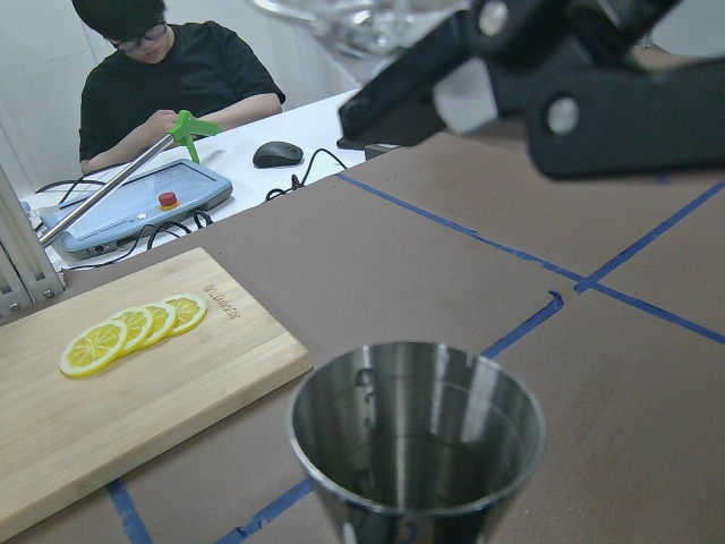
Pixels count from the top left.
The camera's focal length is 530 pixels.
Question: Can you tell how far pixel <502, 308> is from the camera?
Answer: The camera is 454 millimetres from pixel <502, 308>.

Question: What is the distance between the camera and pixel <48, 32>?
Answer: About 2036 millimetres from the camera.

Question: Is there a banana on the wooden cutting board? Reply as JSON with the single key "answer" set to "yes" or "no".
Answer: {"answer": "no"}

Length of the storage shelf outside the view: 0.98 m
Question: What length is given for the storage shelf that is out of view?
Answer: 0.98 m

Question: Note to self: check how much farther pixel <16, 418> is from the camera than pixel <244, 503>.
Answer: Pixel <16, 418> sits 61 millimetres further back.

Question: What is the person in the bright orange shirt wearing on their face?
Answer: Glasses, but the shirt is black.

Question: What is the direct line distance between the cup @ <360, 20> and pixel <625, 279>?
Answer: They're about 420 millimetres apart.

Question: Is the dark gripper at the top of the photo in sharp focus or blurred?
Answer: The dark gripper looks blurred.

